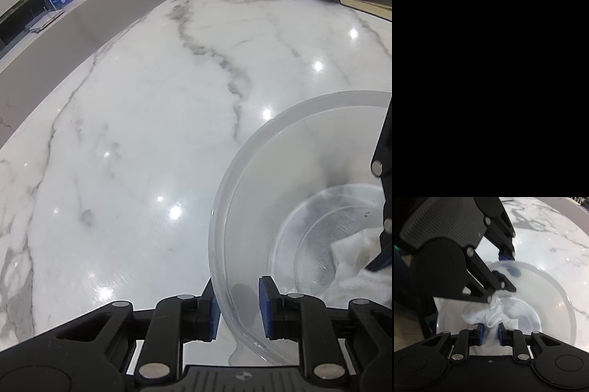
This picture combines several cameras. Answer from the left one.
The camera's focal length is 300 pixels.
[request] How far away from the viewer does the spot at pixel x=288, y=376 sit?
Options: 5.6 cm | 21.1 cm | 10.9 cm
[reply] 5.6 cm
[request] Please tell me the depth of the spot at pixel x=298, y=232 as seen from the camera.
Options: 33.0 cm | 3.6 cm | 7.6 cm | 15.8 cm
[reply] 15.8 cm
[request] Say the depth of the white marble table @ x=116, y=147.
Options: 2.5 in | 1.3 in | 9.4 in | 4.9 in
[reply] 9.4 in
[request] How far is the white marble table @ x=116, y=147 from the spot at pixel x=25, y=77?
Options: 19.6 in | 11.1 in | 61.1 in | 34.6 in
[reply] 34.6 in
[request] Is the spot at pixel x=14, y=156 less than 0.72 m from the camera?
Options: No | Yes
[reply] Yes
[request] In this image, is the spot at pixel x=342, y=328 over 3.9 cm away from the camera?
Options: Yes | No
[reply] Yes
